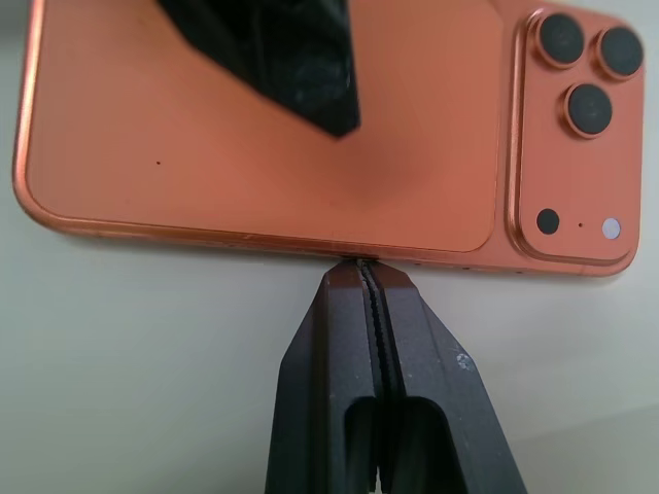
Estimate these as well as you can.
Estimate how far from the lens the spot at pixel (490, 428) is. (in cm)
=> 5.5 cm
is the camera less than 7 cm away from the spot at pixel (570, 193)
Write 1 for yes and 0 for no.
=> 0
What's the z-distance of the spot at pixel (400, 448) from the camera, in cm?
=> 6.0 cm
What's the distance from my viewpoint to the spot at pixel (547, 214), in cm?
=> 10.2 cm
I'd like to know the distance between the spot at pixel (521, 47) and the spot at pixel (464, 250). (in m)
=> 0.056 m
